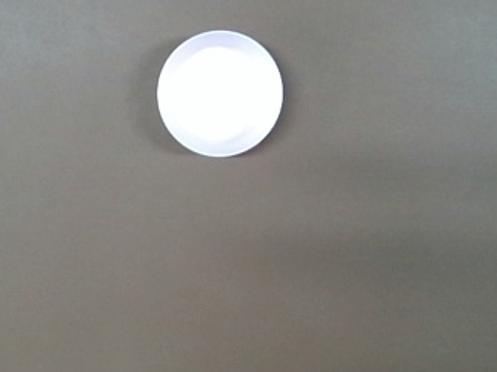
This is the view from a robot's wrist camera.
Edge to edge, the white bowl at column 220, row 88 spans 12.2 centimeters.
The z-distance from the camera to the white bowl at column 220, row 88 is 60.9 centimeters.
